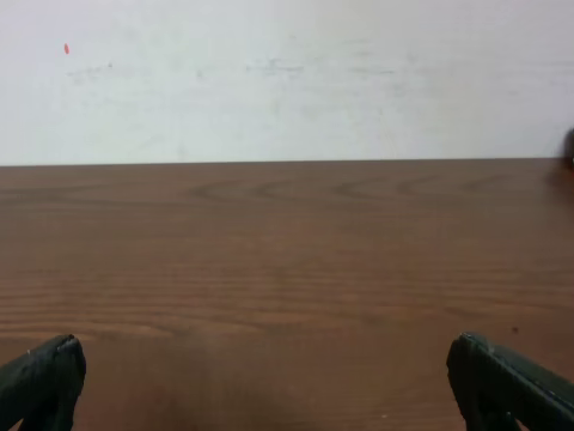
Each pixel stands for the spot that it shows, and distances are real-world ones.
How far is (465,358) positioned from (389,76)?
568 mm

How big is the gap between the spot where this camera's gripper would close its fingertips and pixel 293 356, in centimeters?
22.0

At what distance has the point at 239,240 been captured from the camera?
0.431 metres

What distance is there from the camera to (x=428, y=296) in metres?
0.371

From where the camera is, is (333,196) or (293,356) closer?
(293,356)

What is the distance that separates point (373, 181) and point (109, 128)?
0.402 metres

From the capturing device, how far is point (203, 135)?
59.4cm

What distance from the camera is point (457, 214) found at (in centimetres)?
50.8

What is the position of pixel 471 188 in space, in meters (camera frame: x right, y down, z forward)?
(0.271, -0.039, 0.582)

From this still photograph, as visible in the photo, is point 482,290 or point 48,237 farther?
point 48,237

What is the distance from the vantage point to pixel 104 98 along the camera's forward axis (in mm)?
545

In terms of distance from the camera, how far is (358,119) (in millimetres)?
618

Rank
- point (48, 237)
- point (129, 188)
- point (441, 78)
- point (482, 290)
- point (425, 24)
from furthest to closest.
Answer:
point (441, 78) → point (425, 24) → point (129, 188) → point (48, 237) → point (482, 290)

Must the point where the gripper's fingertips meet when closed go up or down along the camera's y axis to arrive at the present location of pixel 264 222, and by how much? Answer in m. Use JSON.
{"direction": "up", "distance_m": 0.026}

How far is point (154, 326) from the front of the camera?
0.317m

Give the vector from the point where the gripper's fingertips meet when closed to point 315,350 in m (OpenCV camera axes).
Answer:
(0.027, 0.072, 0.213)

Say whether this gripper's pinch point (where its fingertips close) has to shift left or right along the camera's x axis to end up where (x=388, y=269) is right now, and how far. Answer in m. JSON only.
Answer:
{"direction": "right", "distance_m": 0.108}

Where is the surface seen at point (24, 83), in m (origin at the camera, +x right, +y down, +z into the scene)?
(-0.366, -0.184, 0.519)

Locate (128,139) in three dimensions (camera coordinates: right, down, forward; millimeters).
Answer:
(-241, -115, 578)

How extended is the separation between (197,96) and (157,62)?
71mm

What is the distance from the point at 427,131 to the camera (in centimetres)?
64.7

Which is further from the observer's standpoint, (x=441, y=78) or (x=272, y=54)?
(x=441, y=78)

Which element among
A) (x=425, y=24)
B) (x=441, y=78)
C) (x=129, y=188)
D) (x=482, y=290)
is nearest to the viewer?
(x=482, y=290)

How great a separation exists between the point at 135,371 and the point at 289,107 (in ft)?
1.429

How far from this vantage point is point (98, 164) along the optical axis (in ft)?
1.925

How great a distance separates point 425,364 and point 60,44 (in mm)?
572

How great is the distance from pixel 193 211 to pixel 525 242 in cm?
39.5
